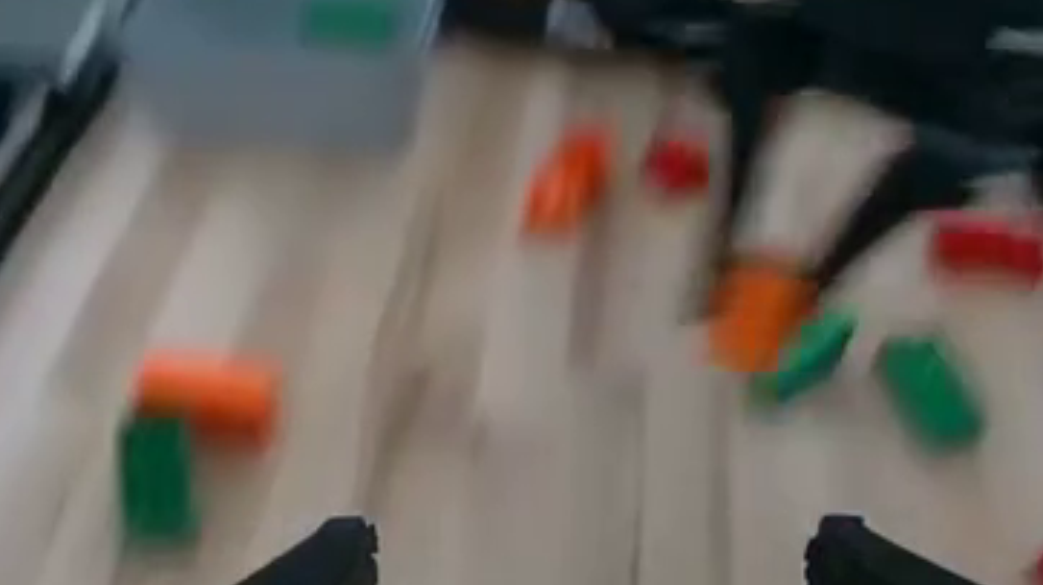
Prompt: Excluding the object nearer the left edge of the view, which one remains, the orange block at pixel x=208, y=387 or the green block at pixel x=934, y=399?
Response: The green block.

Prompt: If the orange block at pixel x=208, y=387 and the green block at pixel x=934, y=399 were both pushed rightward across the camera's view, which of the green block at pixel x=934, y=399 or the orange block at pixel x=208, y=387 would be in the lead?
Response: The green block.

